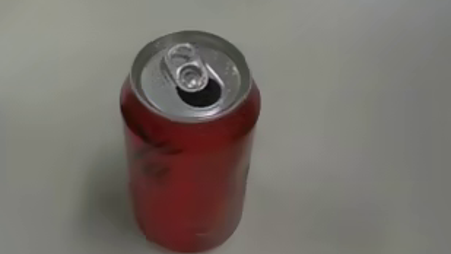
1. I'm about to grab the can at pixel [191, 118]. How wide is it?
0.060 m
